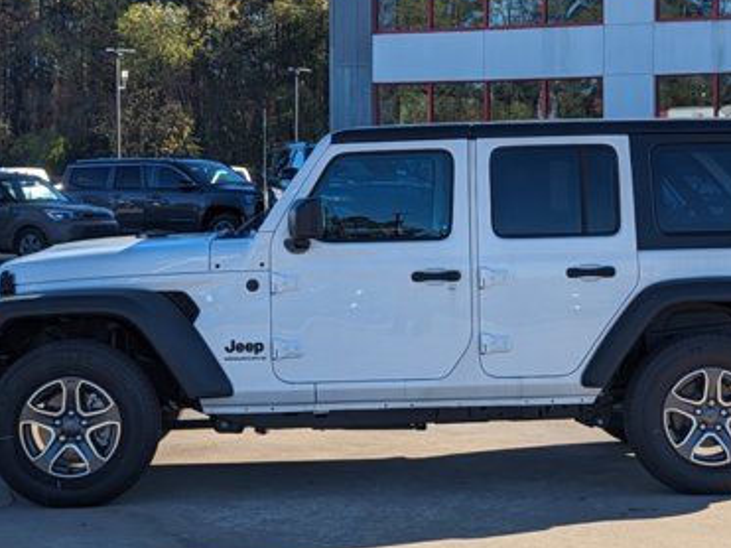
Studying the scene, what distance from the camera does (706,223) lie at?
751cm

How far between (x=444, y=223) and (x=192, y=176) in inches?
828

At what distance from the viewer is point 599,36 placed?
88.5 ft

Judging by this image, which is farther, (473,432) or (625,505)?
(473,432)

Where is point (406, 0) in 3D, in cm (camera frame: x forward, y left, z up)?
(2891, -80, 530)

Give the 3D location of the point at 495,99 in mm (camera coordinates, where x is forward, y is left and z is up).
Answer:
(28222, -2466, 3310)

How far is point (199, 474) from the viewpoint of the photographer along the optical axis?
331 inches

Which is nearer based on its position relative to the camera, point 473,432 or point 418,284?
point 418,284

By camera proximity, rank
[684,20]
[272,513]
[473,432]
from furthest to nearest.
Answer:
1. [684,20]
2. [473,432]
3. [272,513]

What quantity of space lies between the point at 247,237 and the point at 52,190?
20897 mm

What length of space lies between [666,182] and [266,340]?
218cm

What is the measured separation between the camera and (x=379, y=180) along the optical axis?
7.55 meters

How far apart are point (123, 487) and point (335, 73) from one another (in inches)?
895

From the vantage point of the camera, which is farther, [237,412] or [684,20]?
[684,20]

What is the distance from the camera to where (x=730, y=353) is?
7.40m

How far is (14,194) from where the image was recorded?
88.5 feet

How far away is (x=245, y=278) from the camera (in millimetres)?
7470

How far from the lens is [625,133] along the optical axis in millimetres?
7587

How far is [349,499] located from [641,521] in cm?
150

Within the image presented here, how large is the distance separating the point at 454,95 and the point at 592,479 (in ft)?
69.2

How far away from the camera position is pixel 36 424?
7490mm

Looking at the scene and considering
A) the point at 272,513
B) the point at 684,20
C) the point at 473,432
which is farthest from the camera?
the point at 684,20

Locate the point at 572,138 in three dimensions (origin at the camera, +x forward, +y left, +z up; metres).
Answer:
(7.60, -1.06, 0.69)
